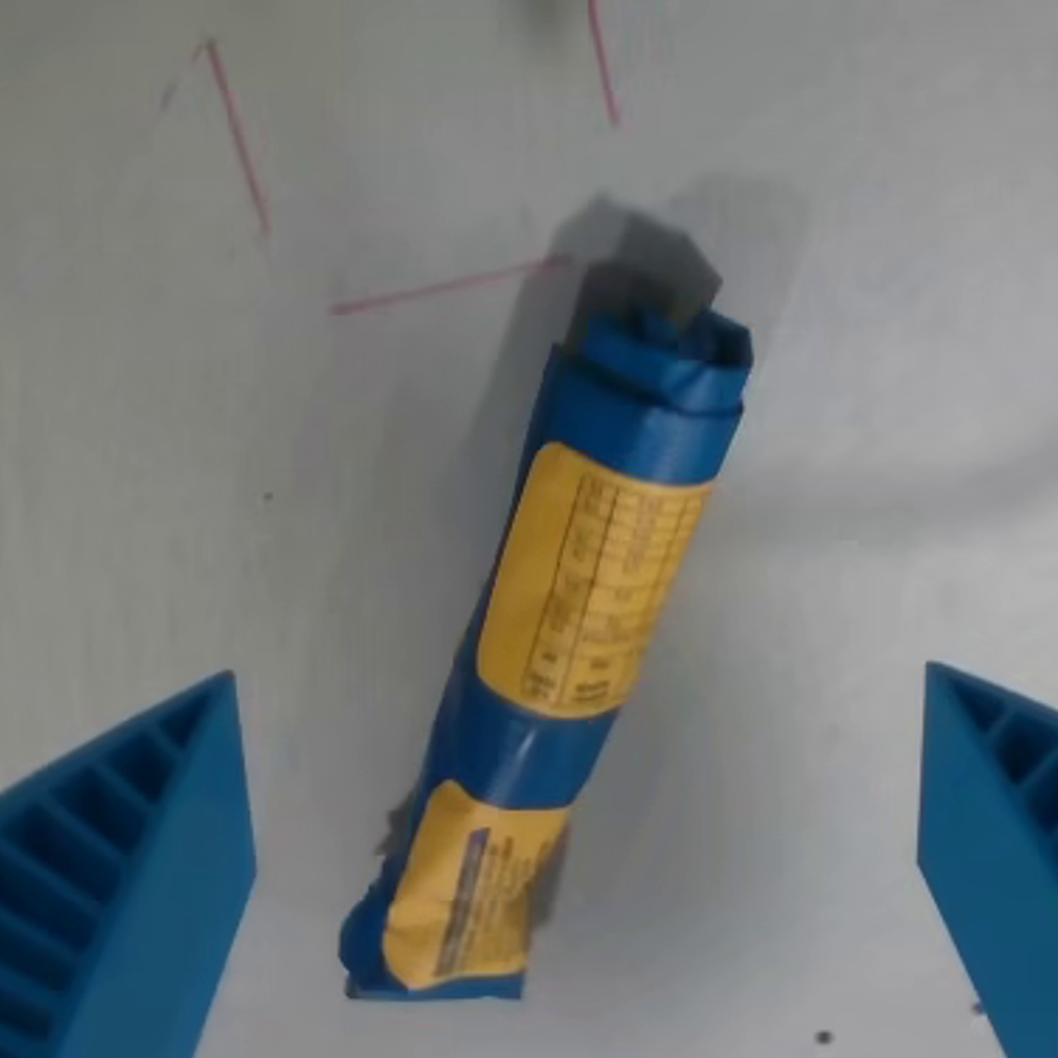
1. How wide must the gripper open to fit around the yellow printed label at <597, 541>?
3 cm
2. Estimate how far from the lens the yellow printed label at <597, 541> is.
30 cm
